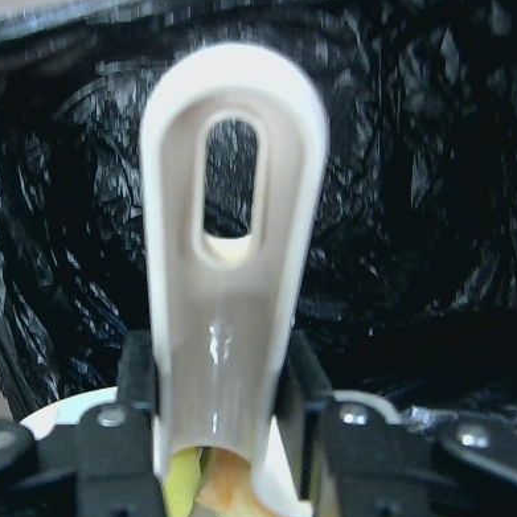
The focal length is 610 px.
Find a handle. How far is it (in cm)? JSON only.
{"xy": [222, 294], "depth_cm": 14.1}
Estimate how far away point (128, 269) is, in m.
0.410
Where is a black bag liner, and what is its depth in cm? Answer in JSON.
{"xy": [434, 27], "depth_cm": 34.5}
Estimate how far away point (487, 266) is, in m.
0.386
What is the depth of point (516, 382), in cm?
37.5
